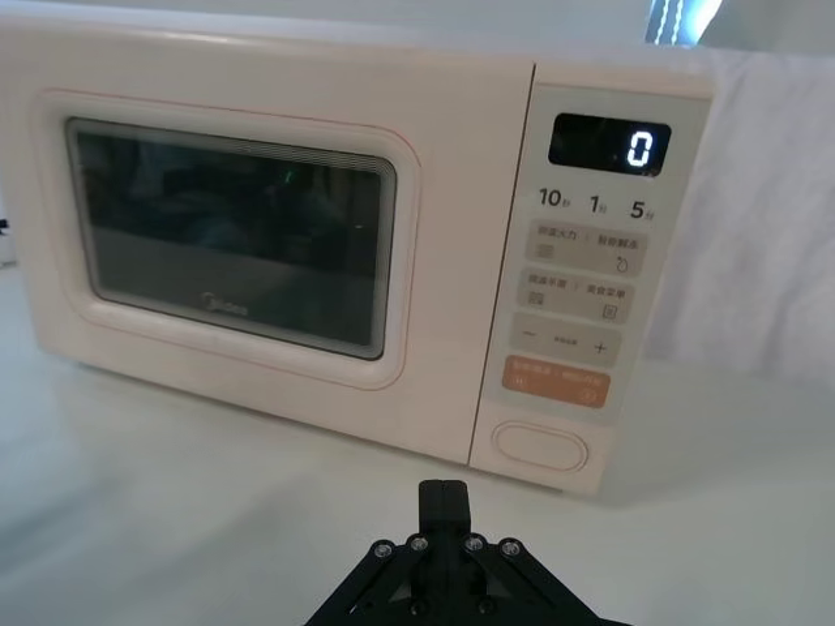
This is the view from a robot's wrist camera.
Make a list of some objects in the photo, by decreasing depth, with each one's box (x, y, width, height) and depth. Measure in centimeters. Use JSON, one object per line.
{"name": "white curtain", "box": [646, 51, 189, 336], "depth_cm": 56.4}
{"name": "white microwave oven", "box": [0, 3, 711, 490], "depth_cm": 29.8}

